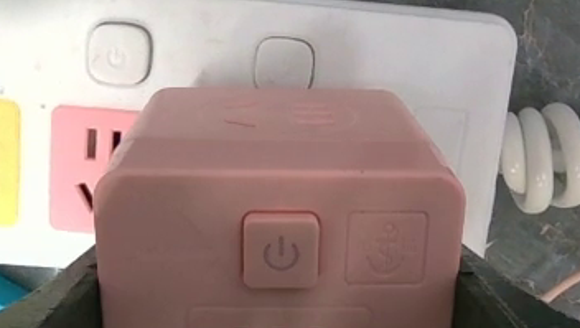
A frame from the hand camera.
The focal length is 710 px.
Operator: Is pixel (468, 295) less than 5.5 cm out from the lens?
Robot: No.
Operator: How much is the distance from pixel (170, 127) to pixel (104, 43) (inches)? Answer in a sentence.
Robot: Pixel (170, 127) and pixel (104, 43) are 2 in apart.
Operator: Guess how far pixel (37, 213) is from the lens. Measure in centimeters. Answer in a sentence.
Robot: Pixel (37, 213) lies at roughly 19 cm from the camera.
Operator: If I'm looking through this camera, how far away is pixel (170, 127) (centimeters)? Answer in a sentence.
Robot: The estimated depth of pixel (170, 127) from the camera is 13 cm.
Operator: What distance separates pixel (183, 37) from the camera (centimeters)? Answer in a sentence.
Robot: The range from the camera to pixel (183, 37) is 18 cm.
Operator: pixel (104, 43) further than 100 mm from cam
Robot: Yes.
